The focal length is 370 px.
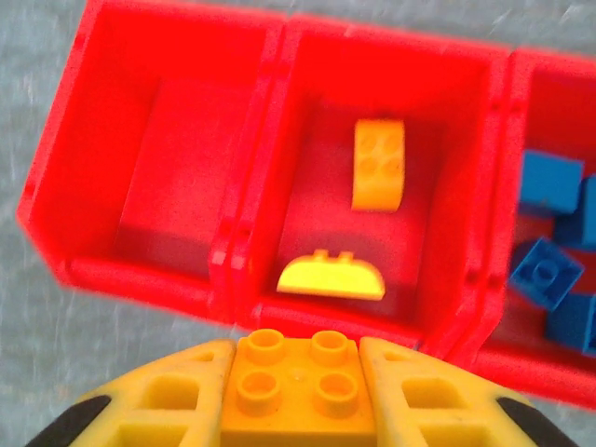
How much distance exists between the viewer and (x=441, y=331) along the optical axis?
18.3 cm

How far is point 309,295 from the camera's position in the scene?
233 mm

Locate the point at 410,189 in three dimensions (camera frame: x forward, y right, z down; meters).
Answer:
(0.258, 0.077, -0.022)

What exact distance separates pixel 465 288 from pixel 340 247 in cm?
9.9

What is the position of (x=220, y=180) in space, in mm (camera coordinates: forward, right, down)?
(268, -60, -30)

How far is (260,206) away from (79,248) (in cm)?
13.4

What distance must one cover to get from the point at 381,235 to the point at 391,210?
0.019 metres

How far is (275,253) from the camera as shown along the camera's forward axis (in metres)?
0.247

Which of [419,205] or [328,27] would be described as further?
[419,205]

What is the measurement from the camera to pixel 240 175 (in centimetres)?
18.8

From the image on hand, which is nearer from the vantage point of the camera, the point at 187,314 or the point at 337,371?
the point at 337,371

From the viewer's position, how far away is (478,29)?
0.905 feet

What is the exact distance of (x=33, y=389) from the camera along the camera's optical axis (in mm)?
257

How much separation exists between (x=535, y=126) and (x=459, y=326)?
0.143 meters

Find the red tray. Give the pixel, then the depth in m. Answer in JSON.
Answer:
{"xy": [140, 275], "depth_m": 0.218}

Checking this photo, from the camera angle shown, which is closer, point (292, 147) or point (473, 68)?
point (473, 68)

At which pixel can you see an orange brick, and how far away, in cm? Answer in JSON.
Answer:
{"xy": [296, 372], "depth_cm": 7.8}

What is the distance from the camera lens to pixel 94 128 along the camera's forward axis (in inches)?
8.90

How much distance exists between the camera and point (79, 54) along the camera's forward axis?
0.678 ft
